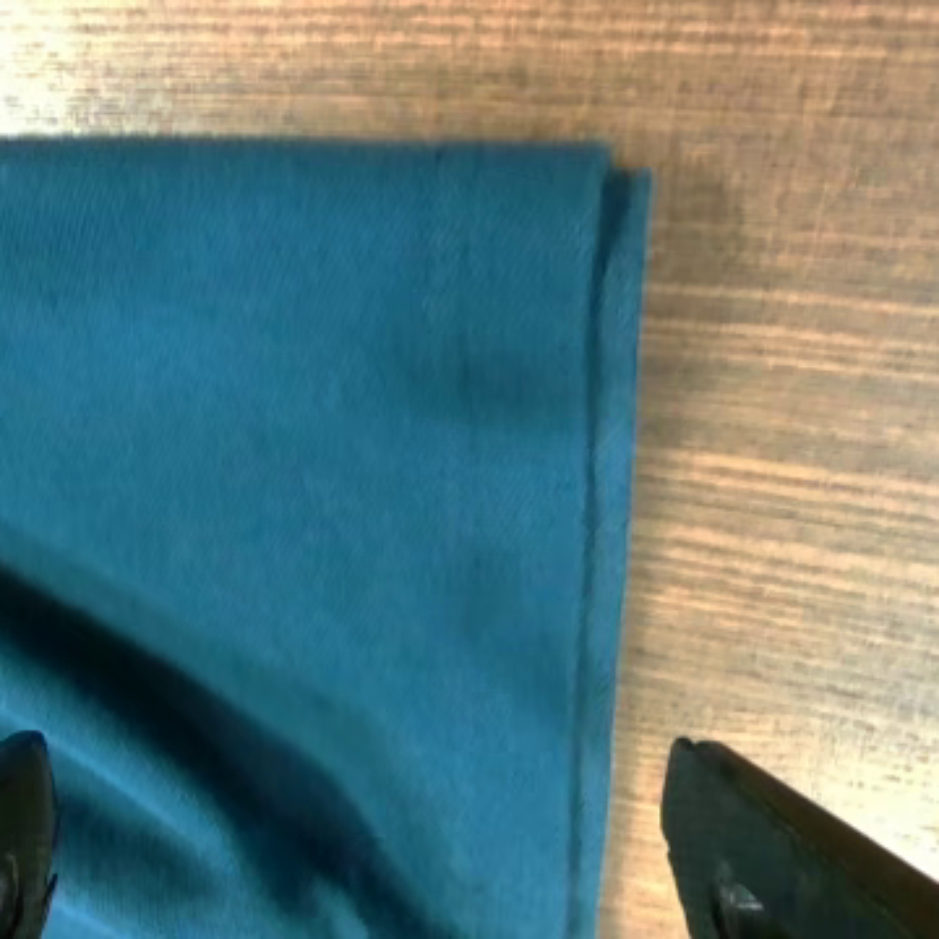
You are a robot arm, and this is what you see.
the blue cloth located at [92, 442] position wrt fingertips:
0.053 m to the left / 0.010 m up / 0.072 m forward
